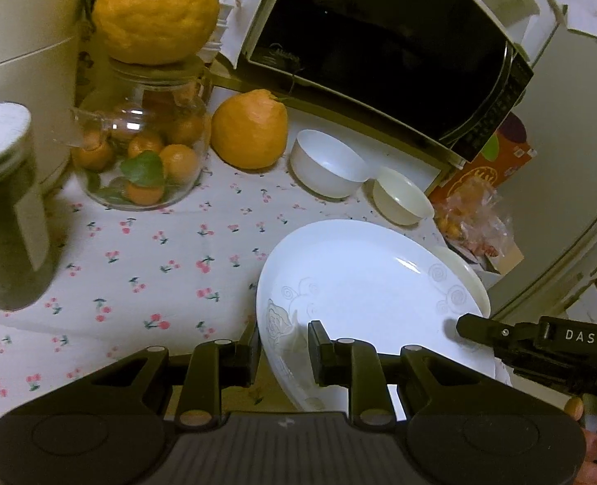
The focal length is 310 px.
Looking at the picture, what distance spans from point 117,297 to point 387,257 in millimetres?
192

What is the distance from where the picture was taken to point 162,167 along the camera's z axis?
0.743 feet

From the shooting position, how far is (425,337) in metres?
0.189

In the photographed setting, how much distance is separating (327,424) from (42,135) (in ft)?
0.760

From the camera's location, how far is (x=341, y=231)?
20.4 centimetres

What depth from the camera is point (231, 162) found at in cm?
33.2

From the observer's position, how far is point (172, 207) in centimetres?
25.3

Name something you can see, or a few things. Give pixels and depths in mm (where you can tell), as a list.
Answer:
- white appliance (12, 40)
- large white plate (370, 293): 203 mm
- microwave (390, 47): 304 mm
- cream bowl (401, 197)
- cherry-print cloth (143, 272): 200 mm
- white bowl (326, 164)

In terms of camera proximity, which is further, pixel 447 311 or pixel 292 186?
pixel 292 186

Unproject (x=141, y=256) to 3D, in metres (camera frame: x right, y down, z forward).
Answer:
(-0.117, 0.009, 0.208)

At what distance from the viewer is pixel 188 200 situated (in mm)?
267

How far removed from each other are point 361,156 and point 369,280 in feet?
1.077

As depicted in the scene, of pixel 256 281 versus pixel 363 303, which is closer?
pixel 363 303

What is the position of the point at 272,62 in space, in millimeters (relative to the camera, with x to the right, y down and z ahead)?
(-27, -202, 299)

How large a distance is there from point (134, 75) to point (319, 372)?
0.213m

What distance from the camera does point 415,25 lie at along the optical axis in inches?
11.05

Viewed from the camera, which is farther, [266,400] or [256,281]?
[256,281]

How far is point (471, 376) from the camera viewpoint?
0.233ft
